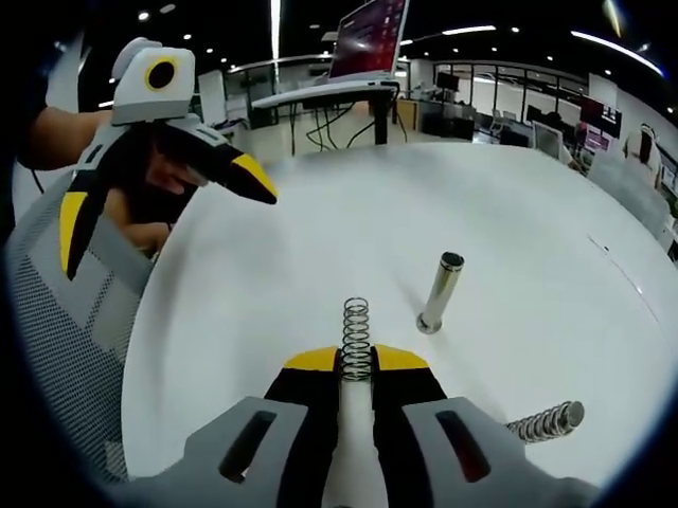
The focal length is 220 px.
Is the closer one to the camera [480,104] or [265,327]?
[265,327]

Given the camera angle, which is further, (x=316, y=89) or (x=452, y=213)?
(x=316, y=89)

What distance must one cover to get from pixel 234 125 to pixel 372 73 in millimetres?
1746

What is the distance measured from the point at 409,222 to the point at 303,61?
19.885 feet

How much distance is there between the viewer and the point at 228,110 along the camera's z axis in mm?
4225

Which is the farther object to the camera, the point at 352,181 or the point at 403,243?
the point at 352,181

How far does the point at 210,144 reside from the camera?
0.140m

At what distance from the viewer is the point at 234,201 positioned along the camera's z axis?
11.67 inches

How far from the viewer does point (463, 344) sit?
11.9 cm

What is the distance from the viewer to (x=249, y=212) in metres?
0.265

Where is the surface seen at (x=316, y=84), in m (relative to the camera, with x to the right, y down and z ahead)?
(-0.792, -4.122, 4.436)

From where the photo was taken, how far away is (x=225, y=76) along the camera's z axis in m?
3.679

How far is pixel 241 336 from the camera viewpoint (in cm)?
13.2

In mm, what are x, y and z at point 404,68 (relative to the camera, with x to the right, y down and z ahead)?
(1462, -4758, 4318)

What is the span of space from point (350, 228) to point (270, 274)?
0.091m

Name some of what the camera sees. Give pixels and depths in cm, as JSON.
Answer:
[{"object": "pin", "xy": [440, 291], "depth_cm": 10.6}, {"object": "spring", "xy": [357, 337], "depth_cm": 13.1}]

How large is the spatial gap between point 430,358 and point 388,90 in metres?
0.403

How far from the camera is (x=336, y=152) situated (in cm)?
45.3
